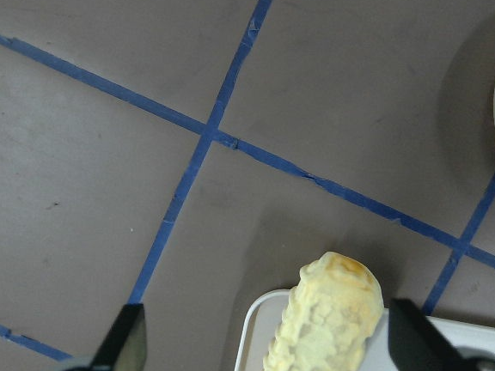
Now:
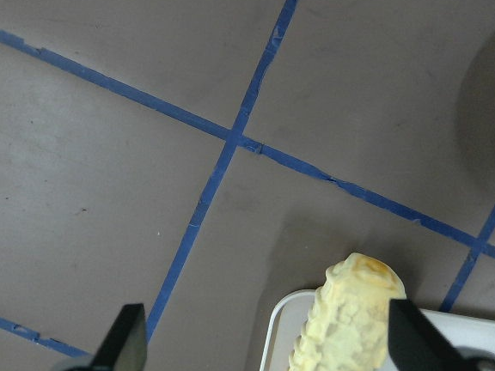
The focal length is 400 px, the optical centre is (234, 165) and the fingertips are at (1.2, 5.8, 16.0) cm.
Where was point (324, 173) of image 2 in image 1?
[301, 170]
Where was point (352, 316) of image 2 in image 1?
[325, 317]
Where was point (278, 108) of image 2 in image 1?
[254, 102]
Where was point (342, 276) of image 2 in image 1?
[315, 275]
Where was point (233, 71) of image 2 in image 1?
[208, 64]
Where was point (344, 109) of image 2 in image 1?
[322, 104]
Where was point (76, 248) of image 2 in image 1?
[47, 243]
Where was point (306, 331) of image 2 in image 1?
[280, 331]
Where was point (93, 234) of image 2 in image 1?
[65, 229]
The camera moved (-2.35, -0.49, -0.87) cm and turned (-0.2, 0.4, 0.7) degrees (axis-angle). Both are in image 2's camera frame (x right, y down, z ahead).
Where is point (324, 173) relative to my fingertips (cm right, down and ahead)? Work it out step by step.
In image 1: (301, 170)
Lens distortion: small
Corrected for the turn = (301, 170) rotated by (0.2, -0.4, -0.7) degrees = (298, 168)
Shift in x = 298 - 324 = -26 px
Pixels from centre = 298 - 234 = 64 px
Depth = (focal length * move right - pixels from centre * move ahead) / shift = (400 * (-2.35) - 64 * (-0.87)) / (-26) = (-940 - (-55.68)) / (-26) = -884.32 / (-26) = 34.0 cm
Right of the camera = (x - centre x) * depth / focal length = (324 - 234) * 34.0 / 400 = 7.7 cm
Down from the camera = (y - centre y) * depth / focal length = (173 - 165) * 34.0 / 400 = 0.7 cm
Offset = (right, down, depth) - fingertips = (7.7, 0.7, 34.0) - (1.2, 5.8, 16.0) = (6.5, -5.1, 18.0) cm
Would closing now pinch that exact spot? no
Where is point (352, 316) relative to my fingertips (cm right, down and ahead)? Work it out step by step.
In image 1: (325, 317)
Lens distortion: small
Corrected for the turn = (325, 317) rotated by (0.2, -0.4, -0.7) degrees = (324, 314)
Shift in x = 324 - 352 = -28 px
Pixels from centre = 324 - 234 = 90 px
Depth = (focal length * move right - pixels from centre * move ahead) / shift = (400 * (-2.35) - 90 * (-0.87)) / (-28) = (-940 - (-78.3)) / (-28) = -861.7 / (-28) = 30.8 cm
Right of the camera = (x - centre x) * depth / focal length = (352 - 234) * 30.8 / 400 = 9.1 cm
Down from the camera = (y - centre y) * depth / focal length = (316 - 165) * 30.8 / 400 = 11.6 cm
Offset = (right, down, depth) - fingertips = (9.1, 11.6, 30.8) - (1.2, 5.8, 16.0) = (7.9, 5.8, 14.8) cm
Would closing now pinch that exact spot? no
